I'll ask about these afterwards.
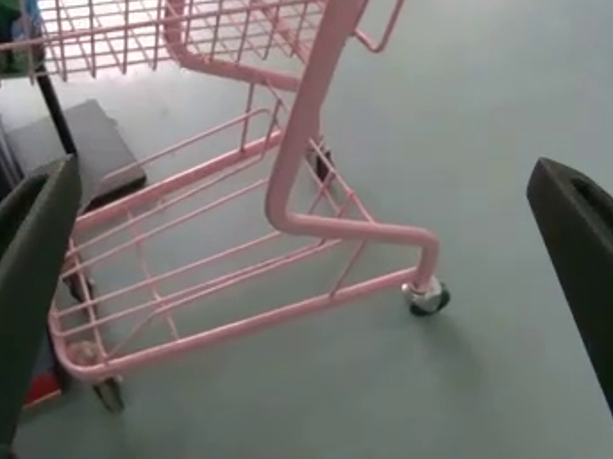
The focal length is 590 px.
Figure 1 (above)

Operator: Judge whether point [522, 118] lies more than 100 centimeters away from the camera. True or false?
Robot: true
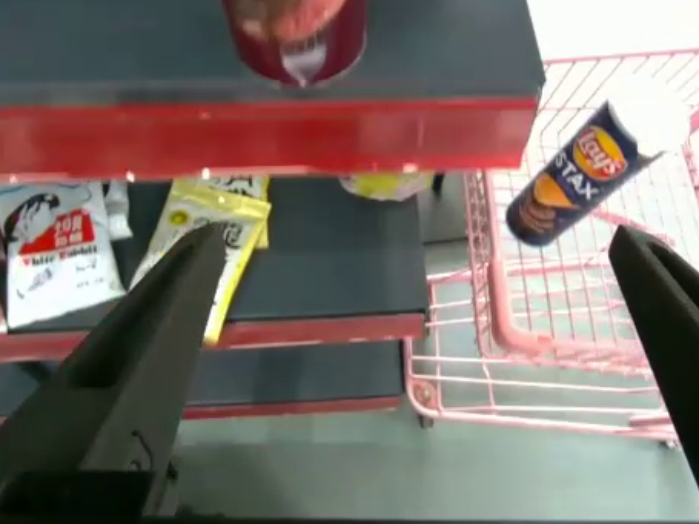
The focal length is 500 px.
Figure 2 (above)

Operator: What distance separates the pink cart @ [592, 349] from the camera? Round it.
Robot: 42 centimeters
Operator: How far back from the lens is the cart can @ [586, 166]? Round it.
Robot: 44 centimeters
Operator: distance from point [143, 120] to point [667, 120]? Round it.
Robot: 39 centimeters
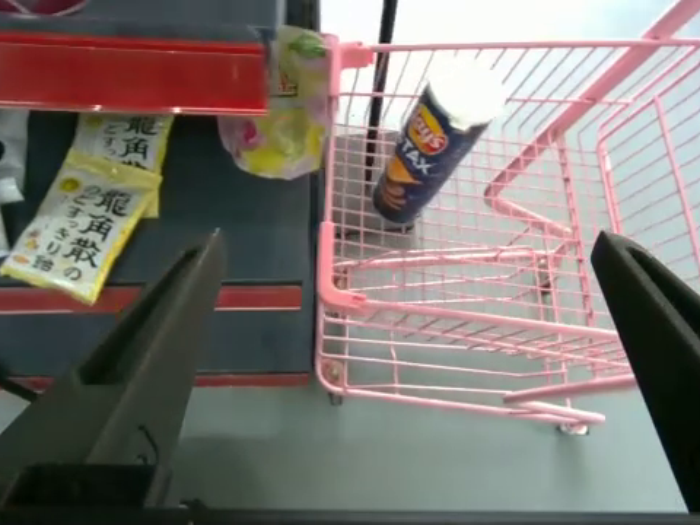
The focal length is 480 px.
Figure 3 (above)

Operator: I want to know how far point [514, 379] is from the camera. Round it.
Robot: 114 centimeters
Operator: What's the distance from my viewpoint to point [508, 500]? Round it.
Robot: 106 centimeters
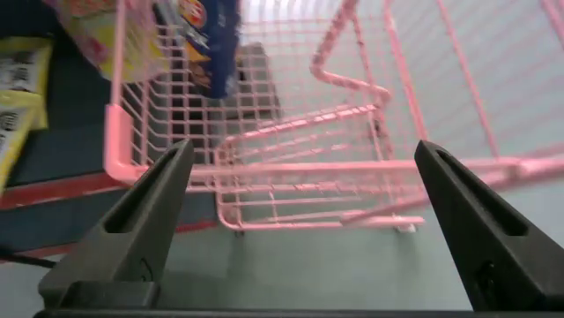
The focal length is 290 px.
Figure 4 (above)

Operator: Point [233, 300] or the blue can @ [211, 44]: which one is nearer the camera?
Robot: the blue can @ [211, 44]
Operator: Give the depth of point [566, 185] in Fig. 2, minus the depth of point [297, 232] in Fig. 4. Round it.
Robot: -51 centimeters
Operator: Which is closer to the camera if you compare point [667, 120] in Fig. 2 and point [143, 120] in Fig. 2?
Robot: point [143, 120] in Fig. 2
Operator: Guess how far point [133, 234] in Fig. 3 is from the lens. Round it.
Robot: 66 centimeters
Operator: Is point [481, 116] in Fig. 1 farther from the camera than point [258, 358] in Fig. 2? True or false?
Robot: true
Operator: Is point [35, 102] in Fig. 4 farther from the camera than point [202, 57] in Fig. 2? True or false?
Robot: true
